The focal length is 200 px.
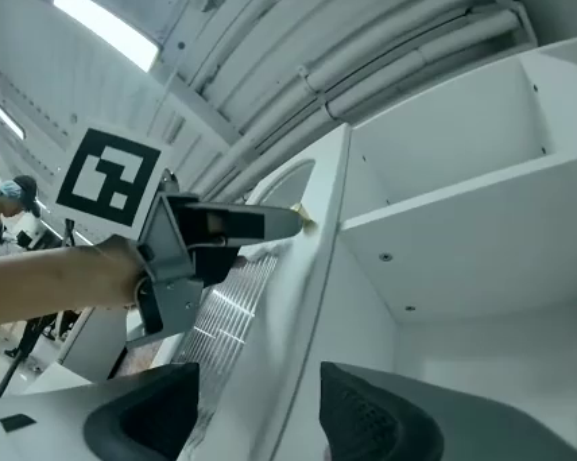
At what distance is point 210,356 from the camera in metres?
0.189

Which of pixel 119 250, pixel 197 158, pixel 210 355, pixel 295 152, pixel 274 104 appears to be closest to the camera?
pixel 119 250

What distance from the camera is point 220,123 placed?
1425 millimetres

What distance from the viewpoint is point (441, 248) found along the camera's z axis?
19.3 cm

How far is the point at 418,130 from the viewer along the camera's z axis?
1.258 feet

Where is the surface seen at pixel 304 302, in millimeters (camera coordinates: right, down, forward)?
(13, 57, 155)

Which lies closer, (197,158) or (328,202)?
(328,202)

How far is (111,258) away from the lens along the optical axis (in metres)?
0.111

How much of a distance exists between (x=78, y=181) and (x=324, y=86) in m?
1.079

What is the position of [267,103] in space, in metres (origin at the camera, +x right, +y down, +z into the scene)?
(-0.123, -0.896, 1.344)

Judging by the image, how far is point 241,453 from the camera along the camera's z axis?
0.080 m

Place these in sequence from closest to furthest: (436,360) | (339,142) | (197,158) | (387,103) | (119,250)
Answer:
(119,250) → (436,360) → (339,142) → (387,103) → (197,158)

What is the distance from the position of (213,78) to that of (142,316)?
169.3 centimetres

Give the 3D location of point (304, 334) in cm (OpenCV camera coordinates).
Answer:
(1.3, 7.7, 14.0)

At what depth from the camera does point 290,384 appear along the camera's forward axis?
115 millimetres

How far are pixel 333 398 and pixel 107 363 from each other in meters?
2.450

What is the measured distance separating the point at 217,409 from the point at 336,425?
0.378ft

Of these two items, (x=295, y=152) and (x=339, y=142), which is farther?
(x=295, y=152)

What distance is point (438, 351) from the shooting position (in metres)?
0.249

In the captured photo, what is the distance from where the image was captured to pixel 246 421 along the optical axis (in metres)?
0.099

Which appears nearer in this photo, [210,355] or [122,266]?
[122,266]

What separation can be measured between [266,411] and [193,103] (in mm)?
1726

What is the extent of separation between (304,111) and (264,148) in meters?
0.355
